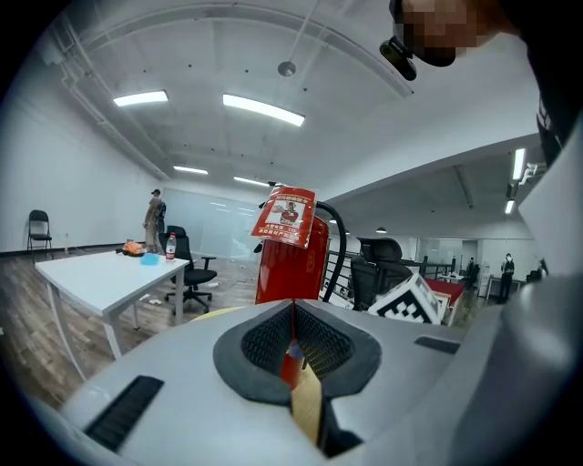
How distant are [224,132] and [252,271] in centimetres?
423.7

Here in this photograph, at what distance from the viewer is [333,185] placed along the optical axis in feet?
10.026

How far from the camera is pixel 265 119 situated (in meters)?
2.719

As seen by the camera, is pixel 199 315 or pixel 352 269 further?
pixel 199 315

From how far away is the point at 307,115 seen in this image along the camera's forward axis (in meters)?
2.422

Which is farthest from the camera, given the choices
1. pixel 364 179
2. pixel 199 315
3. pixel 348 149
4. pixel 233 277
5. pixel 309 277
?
pixel 233 277

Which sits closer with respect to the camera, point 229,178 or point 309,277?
point 309,277

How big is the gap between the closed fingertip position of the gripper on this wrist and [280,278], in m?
0.128

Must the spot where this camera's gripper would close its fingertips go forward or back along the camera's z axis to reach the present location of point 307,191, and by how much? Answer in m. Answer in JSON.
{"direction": "forward", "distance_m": 0.155}

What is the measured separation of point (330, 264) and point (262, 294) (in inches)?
121.78

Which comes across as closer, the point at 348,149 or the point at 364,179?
the point at 364,179

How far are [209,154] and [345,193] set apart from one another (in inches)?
191.85

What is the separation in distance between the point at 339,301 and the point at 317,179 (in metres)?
3.266

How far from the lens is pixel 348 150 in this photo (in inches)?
103.59

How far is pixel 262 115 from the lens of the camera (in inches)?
100.98

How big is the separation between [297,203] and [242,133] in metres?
4.344

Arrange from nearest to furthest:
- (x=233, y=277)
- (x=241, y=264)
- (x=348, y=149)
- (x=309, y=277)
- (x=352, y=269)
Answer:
1. (x=309, y=277)
2. (x=352, y=269)
3. (x=348, y=149)
4. (x=233, y=277)
5. (x=241, y=264)

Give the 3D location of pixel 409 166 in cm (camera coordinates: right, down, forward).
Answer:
(151.8, -87.1, 137.0)

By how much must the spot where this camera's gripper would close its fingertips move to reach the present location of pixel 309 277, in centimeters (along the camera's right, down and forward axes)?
(2.1, 2.5, 12.4)

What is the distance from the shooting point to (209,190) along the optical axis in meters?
5.114

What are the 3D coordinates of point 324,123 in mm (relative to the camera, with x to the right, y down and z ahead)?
(712, -2454, 2560)

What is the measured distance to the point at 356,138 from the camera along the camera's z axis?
2.375m

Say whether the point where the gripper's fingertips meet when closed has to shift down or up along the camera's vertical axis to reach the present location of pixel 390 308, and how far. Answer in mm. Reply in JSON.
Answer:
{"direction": "down", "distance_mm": 36}

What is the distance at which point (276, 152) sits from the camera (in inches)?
161.30

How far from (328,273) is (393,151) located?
266.3 cm

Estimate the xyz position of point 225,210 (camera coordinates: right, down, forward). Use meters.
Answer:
(-2.757, -0.903, 5.264)

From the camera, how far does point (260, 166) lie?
4865 millimetres
